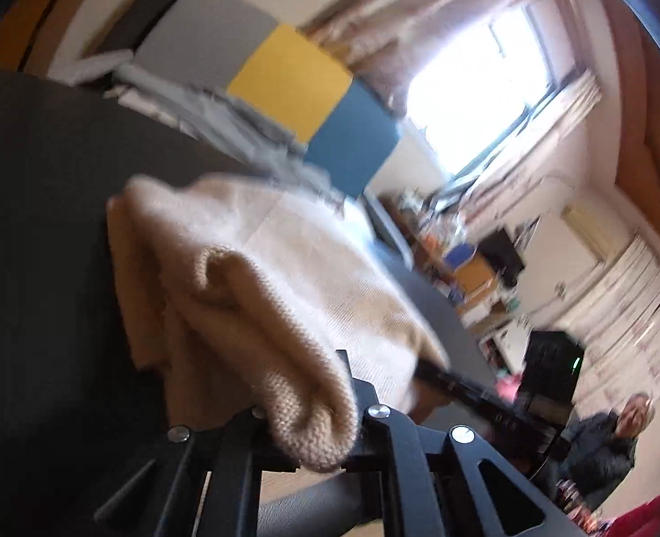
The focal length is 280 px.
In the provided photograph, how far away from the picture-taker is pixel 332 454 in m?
0.067

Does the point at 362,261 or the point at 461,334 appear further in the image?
the point at 461,334

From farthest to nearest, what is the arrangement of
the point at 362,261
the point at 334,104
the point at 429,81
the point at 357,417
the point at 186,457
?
the point at 429,81 > the point at 334,104 > the point at 362,261 > the point at 357,417 > the point at 186,457

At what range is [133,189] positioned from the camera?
0.176m

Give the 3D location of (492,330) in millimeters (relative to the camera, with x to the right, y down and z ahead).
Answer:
(1836, 671, 2668)

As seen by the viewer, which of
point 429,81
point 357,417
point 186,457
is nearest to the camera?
point 186,457

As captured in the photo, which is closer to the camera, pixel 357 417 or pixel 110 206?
pixel 357 417

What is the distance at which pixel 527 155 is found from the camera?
144.9 cm

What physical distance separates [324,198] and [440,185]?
1.209 m

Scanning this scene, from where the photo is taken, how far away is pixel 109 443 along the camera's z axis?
0.284 ft

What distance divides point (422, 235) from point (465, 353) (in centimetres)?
96.8

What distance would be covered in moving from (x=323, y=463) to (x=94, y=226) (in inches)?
8.98

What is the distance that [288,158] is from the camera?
901 millimetres

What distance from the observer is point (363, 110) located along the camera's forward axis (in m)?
1.000

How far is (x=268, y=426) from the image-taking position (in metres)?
0.075

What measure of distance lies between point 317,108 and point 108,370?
1.036 metres

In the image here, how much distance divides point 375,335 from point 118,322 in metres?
0.189

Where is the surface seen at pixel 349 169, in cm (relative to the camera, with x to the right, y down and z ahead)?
(8.4, -42.5, 113.5)

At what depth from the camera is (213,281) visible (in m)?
0.110

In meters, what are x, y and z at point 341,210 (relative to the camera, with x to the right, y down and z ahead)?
(0.041, -0.204, 0.959)

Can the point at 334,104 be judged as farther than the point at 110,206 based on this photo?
Yes

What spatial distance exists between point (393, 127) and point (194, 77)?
852 millimetres

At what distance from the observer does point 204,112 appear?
604 mm
